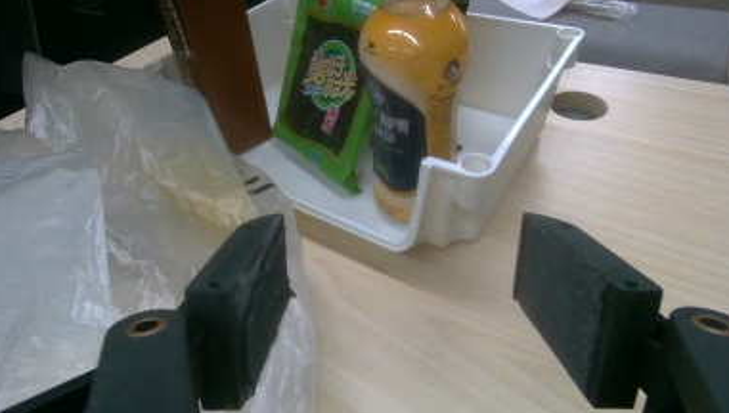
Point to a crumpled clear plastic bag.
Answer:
(75, 222)

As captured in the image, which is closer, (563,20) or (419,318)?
(419,318)

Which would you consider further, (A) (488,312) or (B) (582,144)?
(B) (582,144)

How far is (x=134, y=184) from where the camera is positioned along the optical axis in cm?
21.0

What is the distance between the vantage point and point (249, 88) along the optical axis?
0.34 metres

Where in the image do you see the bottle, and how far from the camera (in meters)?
(410, 90), 0.217 meters

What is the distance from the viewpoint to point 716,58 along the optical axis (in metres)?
1.65

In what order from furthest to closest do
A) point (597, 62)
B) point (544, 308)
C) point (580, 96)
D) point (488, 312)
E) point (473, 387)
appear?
point (597, 62) → point (580, 96) → point (488, 312) → point (473, 387) → point (544, 308)

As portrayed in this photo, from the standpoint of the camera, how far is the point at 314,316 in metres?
0.25

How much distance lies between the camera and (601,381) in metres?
0.07

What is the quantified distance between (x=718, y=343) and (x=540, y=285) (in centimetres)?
3.5

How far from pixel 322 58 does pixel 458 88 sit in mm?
131

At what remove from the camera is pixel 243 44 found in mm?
317

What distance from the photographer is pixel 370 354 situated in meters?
0.23

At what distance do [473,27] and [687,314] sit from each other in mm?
331

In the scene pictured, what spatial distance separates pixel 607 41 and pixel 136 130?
212.2 cm

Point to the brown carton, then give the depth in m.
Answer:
(213, 62), 0.308 m

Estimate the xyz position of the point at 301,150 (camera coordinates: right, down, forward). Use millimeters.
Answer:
(-51, -46, 339)

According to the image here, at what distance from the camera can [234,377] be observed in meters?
0.07

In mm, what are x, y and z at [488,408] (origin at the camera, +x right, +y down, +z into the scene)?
(62, 101, 205)
